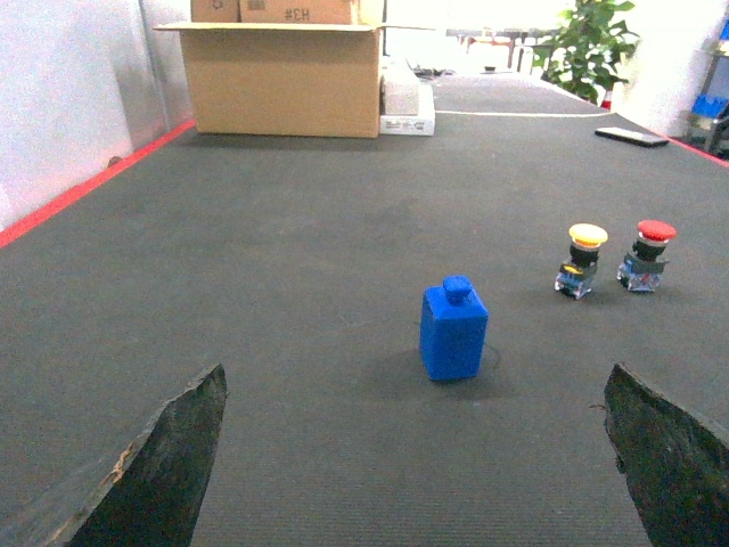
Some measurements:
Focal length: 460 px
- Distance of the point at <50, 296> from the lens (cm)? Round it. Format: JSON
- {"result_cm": 52}
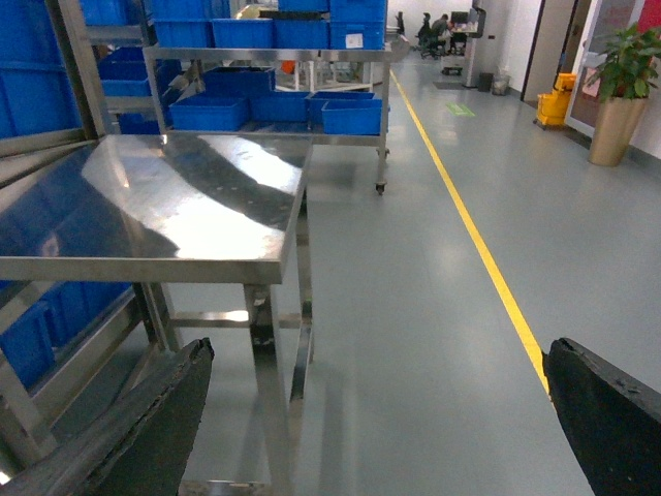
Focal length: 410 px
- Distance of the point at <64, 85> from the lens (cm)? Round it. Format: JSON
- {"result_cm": 102}
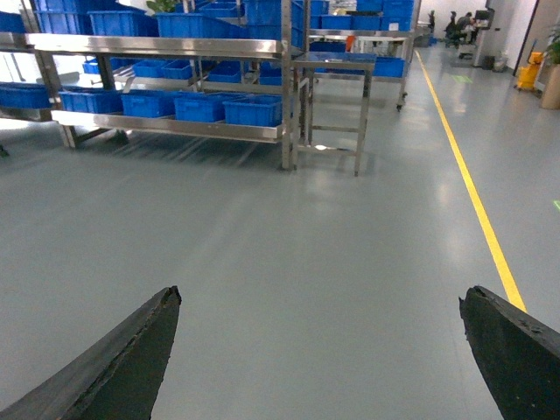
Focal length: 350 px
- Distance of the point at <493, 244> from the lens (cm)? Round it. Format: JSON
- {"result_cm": 185}
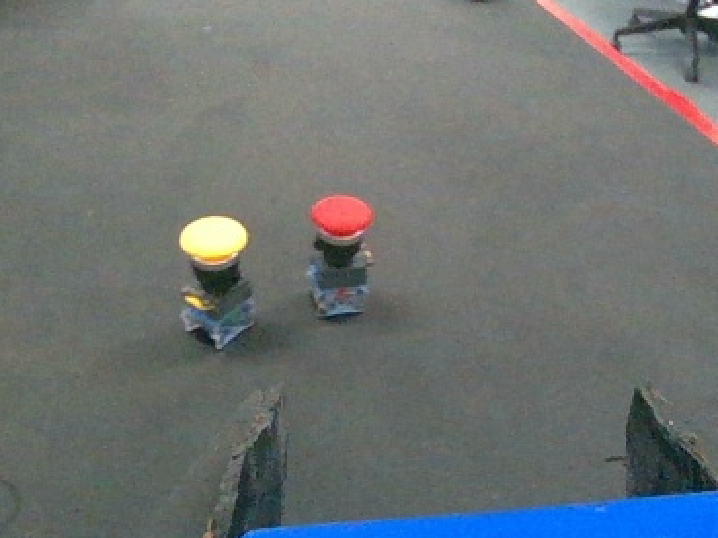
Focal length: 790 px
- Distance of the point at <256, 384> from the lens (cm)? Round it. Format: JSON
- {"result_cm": 49}
